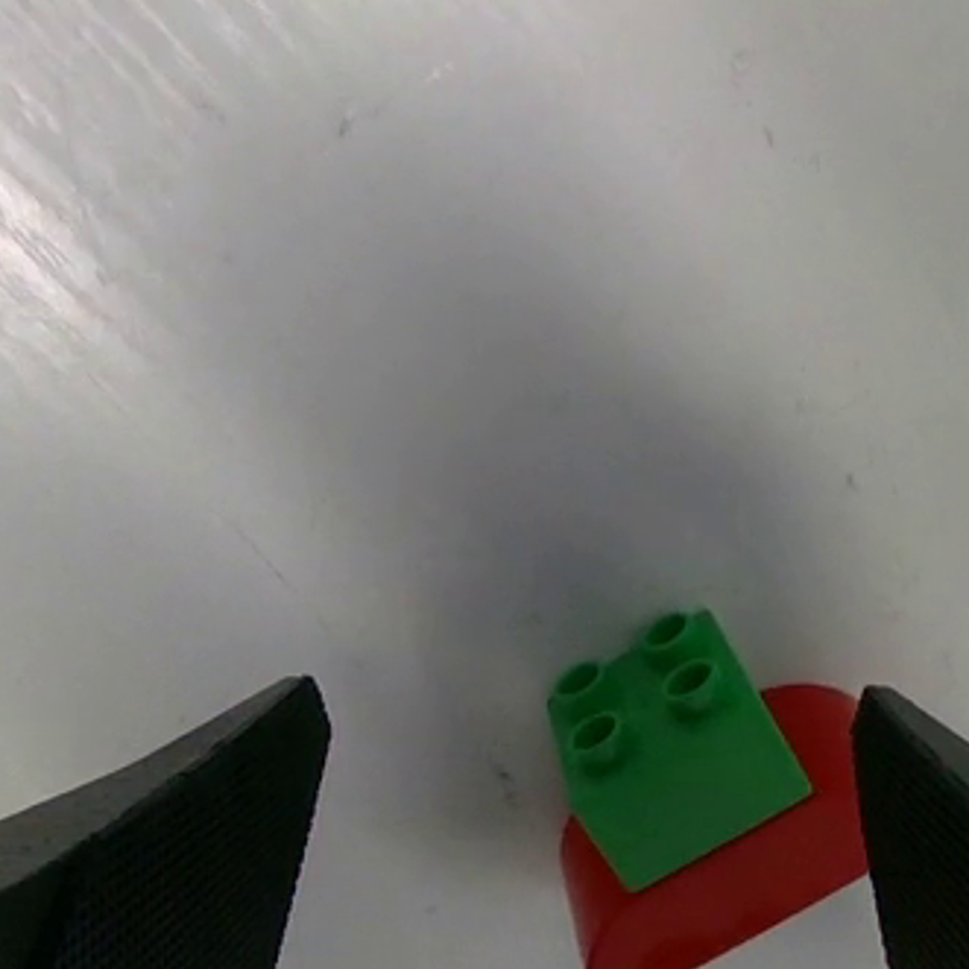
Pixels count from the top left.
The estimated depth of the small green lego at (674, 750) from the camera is 0.164 m.
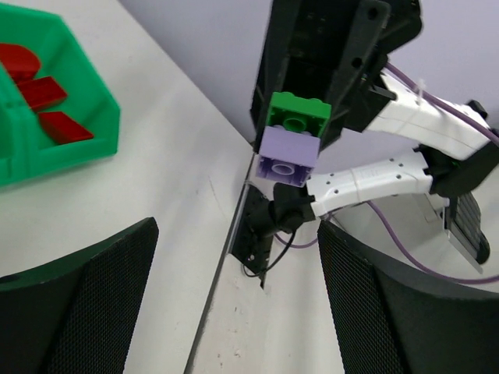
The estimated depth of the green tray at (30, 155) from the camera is 0.307 m.
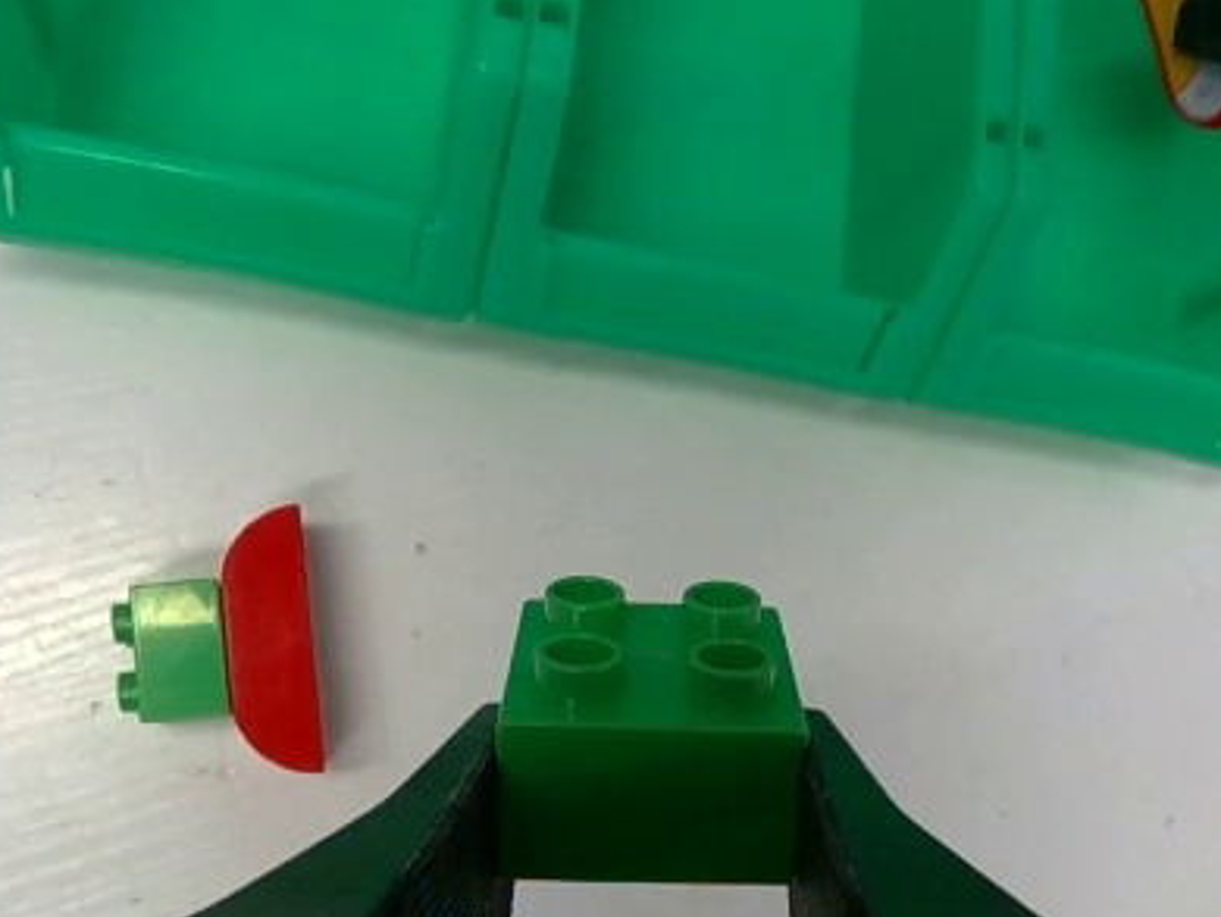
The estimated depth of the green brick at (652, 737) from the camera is 0.125 m.
